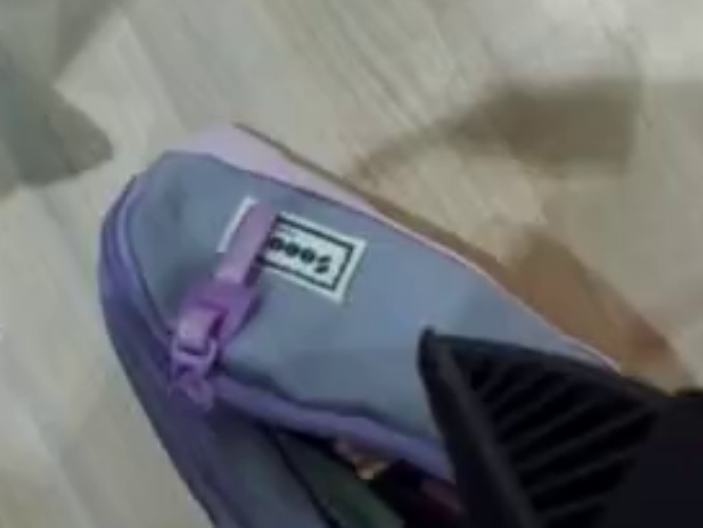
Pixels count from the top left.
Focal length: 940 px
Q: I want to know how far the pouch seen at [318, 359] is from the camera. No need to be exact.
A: It's 10 in away.
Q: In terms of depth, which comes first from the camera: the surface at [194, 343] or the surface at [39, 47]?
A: The surface at [194, 343], it seems.
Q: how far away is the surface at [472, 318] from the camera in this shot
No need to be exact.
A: 11 in from the camera.
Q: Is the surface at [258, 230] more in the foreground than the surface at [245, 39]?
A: Yes.
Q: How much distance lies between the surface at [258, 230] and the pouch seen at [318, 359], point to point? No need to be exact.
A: My estimate is 2 in.
